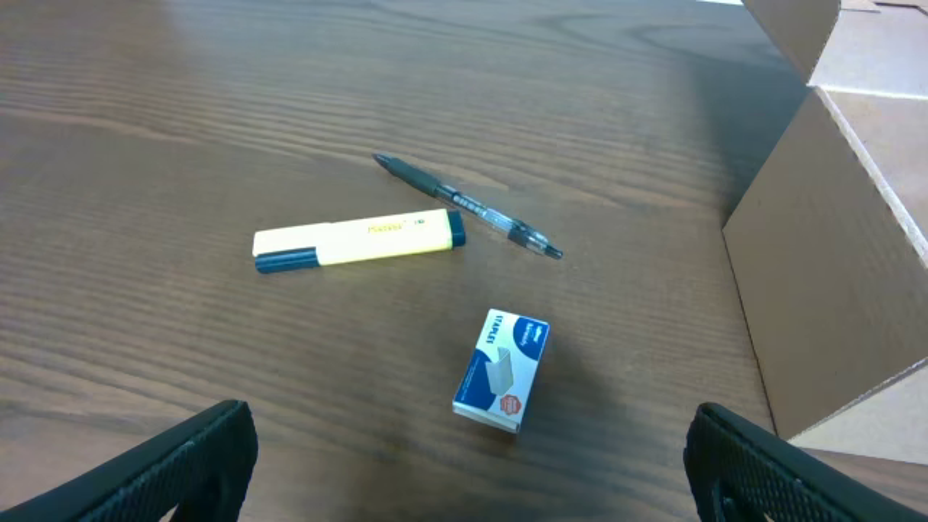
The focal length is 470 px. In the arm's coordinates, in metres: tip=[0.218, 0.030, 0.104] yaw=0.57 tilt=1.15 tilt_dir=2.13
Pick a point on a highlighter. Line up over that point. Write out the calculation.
Highlighter: at (416, 232)
Where the gripper would land: below the image
Error right in the image ≈ -0.026 m
Error up in the image ≈ 0.148 m
Image right, in the arm's axes = (cos(yaw), sin(yaw)) = (cos(0.57), sin(0.57)) = (0.842, 0.540)
Image up, in the arm's axes = (-sin(yaw), cos(yaw)) = (-0.540, 0.842)
Move = error right · image right + error up · image up = -0.026 · (0.842, 0.540) + 0.148 · (-0.540, 0.842) = (-0.102, 0.111) m
New position = tip + move = (0.218, 0.030) + (-0.102, 0.111) = (0.116, 0.141) m
Distance to move = √((-0.102)² + 0.111²) = 0.151 m
Lined up before moving (within 0.02 m)? 0.151 ≥ 0.02, so no
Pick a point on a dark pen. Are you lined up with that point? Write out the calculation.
Dark pen: at (519, 232)
Where the gripper would land: below the image
Error right in the image ≈ 0.034 m
Error up in the image ≈ 0.157 m
Image right, in the arm's axes = (cos(yaw), sin(yaw)) = (cos(0.57), sin(0.57)) = (0.842, 0.540)
Image up, in the arm's axes = (-sin(yaw), cos(yaw)) = (-0.540, 0.842)
Move = error right · image right + error up · image up = 0.034 · (0.842, 0.540) + 0.157 · (-0.540, 0.842) = (-0.056, 0.151) m
New position = tip + move = (0.218, 0.030) + (-0.056, 0.151) = (0.162, 0.181) m
Distance to move = √((-0.056)² + 0.151²) = 0.161 m
Lined up (within 0.02 m)? 0.161 ≥ 0.02, so no
